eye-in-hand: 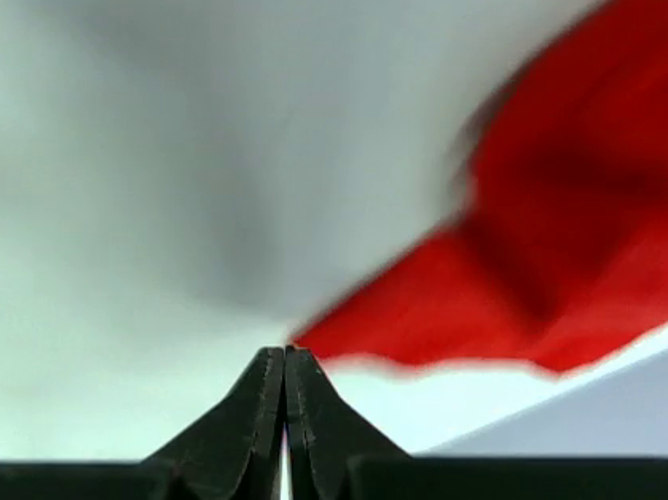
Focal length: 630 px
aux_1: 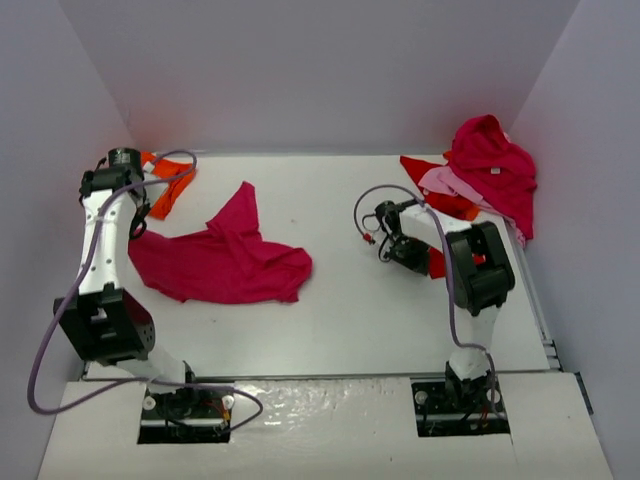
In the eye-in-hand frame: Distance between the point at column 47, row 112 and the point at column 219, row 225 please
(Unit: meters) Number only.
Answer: 0.040
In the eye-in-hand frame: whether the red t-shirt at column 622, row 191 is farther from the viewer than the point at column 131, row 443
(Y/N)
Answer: N
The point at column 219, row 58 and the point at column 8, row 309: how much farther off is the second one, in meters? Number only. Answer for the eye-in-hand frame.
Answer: 0.034
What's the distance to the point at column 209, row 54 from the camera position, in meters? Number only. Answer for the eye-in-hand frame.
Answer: 0.078
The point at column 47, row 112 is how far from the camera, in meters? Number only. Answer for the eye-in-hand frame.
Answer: 0.076
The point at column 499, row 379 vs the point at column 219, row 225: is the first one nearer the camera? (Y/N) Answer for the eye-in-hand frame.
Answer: N
